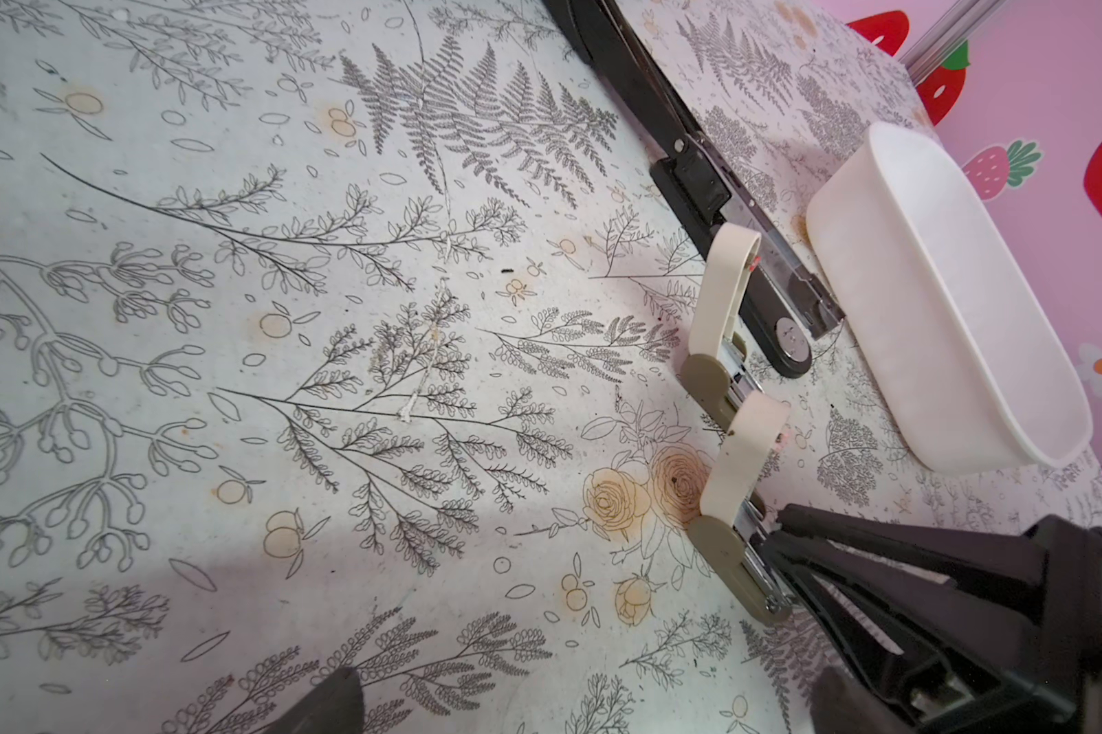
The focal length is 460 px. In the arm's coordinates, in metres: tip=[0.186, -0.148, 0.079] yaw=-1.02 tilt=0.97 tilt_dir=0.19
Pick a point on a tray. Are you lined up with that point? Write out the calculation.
Tray: at (949, 302)
Going straight down, the gripper lands at: (482, 676)
Error right in the image ≈ 0.250 m
Error up in the image ≈ 0.184 m
Image right, in the arm's axes = (cos(yaw), sin(yaw)) = (cos(-1.02), sin(-1.02)) = (0.523, -0.852)
Image up, in the arm's axes = (-sin(yaw), cos(yaw)) = (0.852, 0.523)
Move = error right * image right + error up * image up = 0.250 * (0.523, -0.852) + 0.184 * (0.852, 0.523) = (0.288, -0.117) m
New position = tip + move = (0.186, -0.148) + (0.288, -0.117) = (0.474, -0.265) m
Length of the move = sqrt(0.288^2 + (-0.117)^2) = 0.311 m
Lined up (within 0.02 m)? 0.311 >= 0.02, so no
